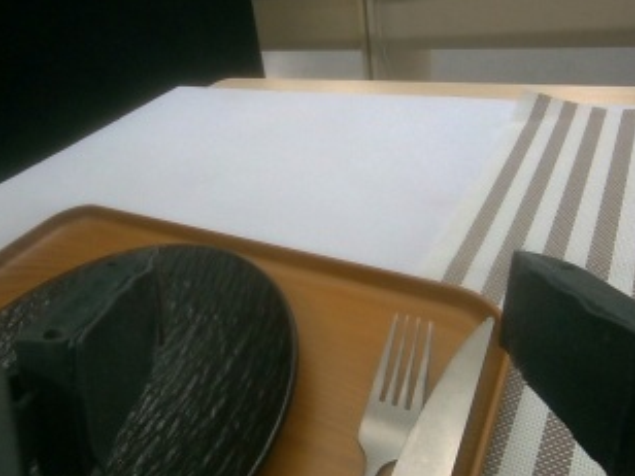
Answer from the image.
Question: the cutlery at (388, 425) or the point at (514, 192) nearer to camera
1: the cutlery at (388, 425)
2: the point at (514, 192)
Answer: 1

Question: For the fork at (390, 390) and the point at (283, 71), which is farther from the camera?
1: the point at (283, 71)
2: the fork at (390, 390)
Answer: 1

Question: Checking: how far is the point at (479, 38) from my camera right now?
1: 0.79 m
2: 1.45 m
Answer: 2

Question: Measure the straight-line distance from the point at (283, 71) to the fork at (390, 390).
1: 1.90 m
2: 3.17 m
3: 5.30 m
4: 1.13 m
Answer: 1

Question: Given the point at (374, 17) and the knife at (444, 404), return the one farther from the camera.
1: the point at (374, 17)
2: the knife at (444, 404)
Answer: 1

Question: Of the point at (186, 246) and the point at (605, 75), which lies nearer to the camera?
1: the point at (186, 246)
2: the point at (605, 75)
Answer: 1

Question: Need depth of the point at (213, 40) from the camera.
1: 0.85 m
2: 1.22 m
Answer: 2

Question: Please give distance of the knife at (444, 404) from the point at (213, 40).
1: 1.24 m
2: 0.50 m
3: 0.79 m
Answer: 1

